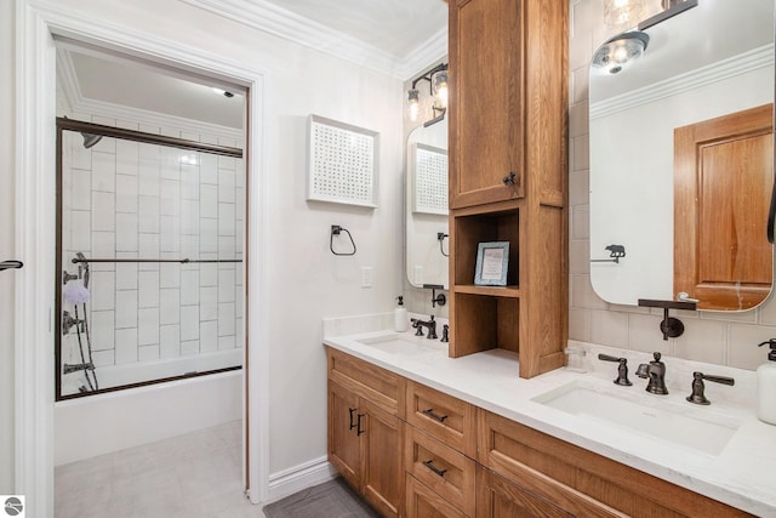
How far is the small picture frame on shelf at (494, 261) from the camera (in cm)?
162.8
